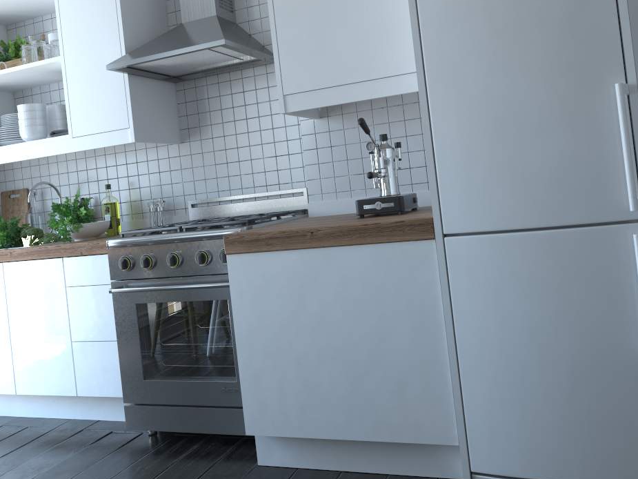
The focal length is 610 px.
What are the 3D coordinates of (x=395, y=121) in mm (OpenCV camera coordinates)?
(341, -523, 2660)

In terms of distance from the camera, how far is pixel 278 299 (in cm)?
220

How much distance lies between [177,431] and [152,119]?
1.48m

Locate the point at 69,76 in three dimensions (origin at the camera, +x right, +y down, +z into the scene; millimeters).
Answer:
(-1260, -819, 3022)

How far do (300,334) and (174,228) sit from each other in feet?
2.64

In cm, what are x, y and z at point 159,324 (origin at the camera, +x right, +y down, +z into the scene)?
(-67, 36, 264)

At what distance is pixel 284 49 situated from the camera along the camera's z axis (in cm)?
241

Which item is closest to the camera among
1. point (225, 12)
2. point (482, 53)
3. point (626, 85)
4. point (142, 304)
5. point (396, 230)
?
point (626, 85)

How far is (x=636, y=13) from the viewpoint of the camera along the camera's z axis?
1711mm

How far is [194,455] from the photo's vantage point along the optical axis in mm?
2556

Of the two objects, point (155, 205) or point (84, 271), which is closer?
point (84, 271)

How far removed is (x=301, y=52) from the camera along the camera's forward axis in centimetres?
239

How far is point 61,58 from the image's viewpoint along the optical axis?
3028 millimetres

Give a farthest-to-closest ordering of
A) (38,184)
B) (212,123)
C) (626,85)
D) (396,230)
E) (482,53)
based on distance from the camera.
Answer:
(38,184), (212,123), (396,230), (482,53), (626,85)

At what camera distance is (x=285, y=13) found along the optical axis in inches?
94.1

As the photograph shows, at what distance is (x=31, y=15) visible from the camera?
3.50 metres

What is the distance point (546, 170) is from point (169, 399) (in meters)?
1.80

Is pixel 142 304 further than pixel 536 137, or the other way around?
pixel 142 304

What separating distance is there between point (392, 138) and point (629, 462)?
1501 mm

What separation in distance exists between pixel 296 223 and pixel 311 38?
2.45 feet

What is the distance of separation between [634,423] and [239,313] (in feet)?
4.31

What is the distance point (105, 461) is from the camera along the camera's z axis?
2.60 m

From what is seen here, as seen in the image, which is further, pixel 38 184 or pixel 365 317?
pixel 38 184
